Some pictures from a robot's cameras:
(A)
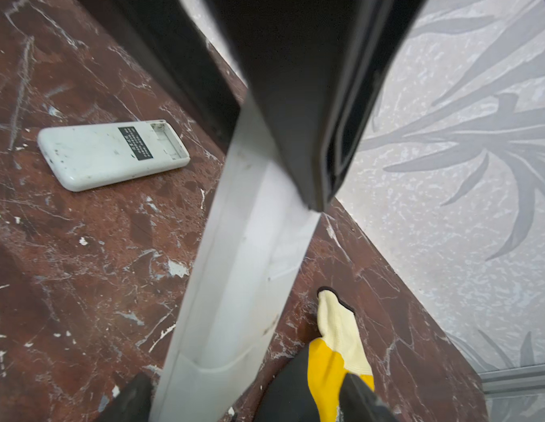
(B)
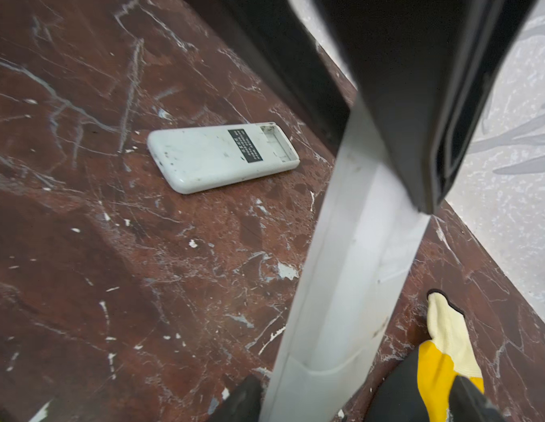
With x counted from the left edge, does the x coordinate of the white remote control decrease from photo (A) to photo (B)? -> no
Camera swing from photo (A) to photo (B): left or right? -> left
